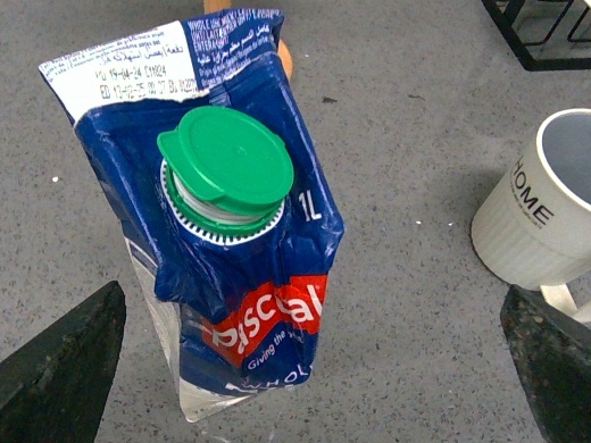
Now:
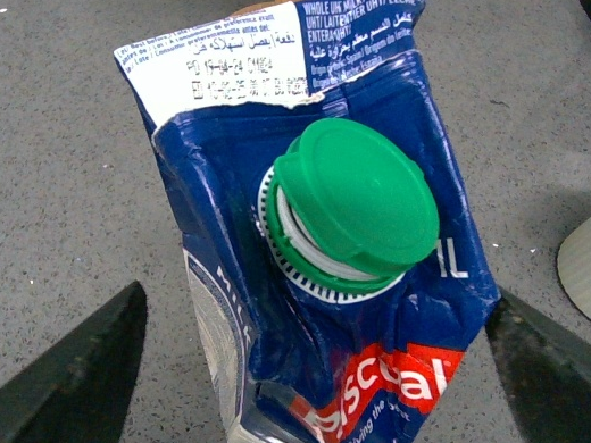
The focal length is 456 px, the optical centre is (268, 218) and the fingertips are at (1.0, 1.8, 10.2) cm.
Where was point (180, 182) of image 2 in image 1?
[95, 160]
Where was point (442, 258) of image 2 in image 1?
[305, 206]
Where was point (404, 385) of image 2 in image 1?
[292, 312]
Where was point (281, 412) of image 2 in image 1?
[195, 340]
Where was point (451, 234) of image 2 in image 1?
[308, 187]
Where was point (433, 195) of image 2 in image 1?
[291, 157]
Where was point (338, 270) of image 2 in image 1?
[220, 217]
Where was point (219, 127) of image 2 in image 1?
[124, 119]
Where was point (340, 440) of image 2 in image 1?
[243, 356]
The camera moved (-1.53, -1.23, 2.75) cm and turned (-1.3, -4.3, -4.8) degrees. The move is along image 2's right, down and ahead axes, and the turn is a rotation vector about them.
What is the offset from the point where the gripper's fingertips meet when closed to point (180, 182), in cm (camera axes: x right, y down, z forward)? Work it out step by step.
Match in image 1: (95, 160)
Lens distortion: small
With the camera's turn undone = (95, 160) rotated by (1.3, 4.3, 4.8) degrees = (138, 138)
Disparity in y = 138 - 182 = -44 px
Pixels from centre = 138 - 218 = -80 px
Depth = (focal length × move down - pixels from centre × move ahead) / disparity = (456 × (-1.23) - (-80) × 2.75) / (-44) = (-560.88 - (-220)) / (-44) = -340.88 / (-44) = 7.7 cm
Right of the camera = (x - centre x) × depth / focal length = (180 - 268) × 7.7 / 456 = -1.5 cm
Down from the camera = (y - centre y) × depth / focal length = (182 - 218) × 7.7 / 456 = -0.6 cm
Offset = (right, down, depth) - fingertips = (-1.5, -0.6, 7.7) - (1.0, 1.8, 10.2) = (-2.5, -2.4, -2.5) cm
Would closing now pinch that exact spot? no
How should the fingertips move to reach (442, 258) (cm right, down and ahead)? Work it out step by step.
Match in image 1: (305, 206)
Lens distortion: small
With the camera's turn undone = (305, 206) rotated by (1.3, 4.3, 4.8) degrees = (341, 200)
Disparity in x = 341 - 442 = -101 px
Pixels from centre = 341 - 268 = 73 px
Depth = (focal length × move right - pixels from centre × move ahead) / disparity = (456 × (-1.53) - 73 × 2.75) / (-101) = (-697.68 - 200.75) / (-101) = -898.43 / (-101) = 8.9 cm
Right of the camera = (x - centre x) × depth / focal length = (442 - 268) × 8.9 / 456 = 3.4 cm
Down from the camera = (y - centre y) × depth / focal length = (258 - 218) × 8.9 / 456 = 0.8 cm
Offset = (right, down, depth) - fingertips = (3.4, 0.8, 8.9) - (1.0, 1.8, 10.2) = (2.4, -1.0, -1.3) cm
Would closing now pinch that exact spot? maybe
